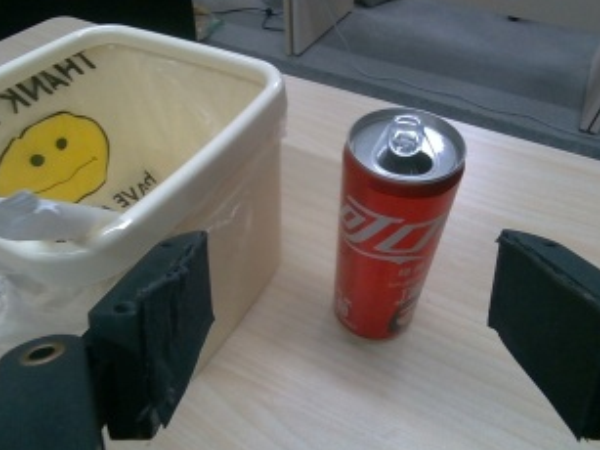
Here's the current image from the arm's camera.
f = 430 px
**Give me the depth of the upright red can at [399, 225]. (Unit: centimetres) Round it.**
around 20 cm

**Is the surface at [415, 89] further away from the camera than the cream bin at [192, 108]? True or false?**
true

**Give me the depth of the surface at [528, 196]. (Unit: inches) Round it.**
around 15 in

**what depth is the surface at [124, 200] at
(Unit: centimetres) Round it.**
around 35 cm

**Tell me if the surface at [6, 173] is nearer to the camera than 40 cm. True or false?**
true

